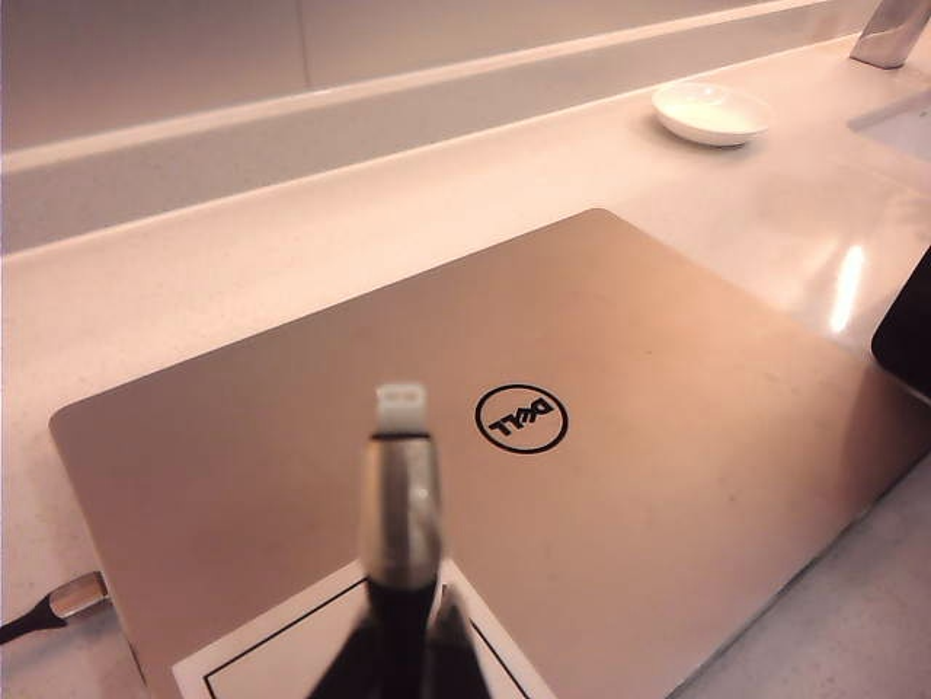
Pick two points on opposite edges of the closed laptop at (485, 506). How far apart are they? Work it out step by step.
Actual span ≈ 32.8 cm
Opposite edges: (132, 638), (867, 364)
Span in pixels = √((867 - 132)² + (638 - 364)²) = 784 px
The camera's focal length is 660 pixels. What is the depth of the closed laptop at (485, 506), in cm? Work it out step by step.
Depth = focal length · actual span / span in pixels = 660 · 32.8 / 784 = 27.6 cm
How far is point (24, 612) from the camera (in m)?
0.231
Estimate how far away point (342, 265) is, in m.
0.396
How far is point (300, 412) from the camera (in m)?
0.278
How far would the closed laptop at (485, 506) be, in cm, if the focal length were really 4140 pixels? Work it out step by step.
Depth = focal length · actual span / span in pixels = 4140 · 32.8 / 784 = 173.2 cm
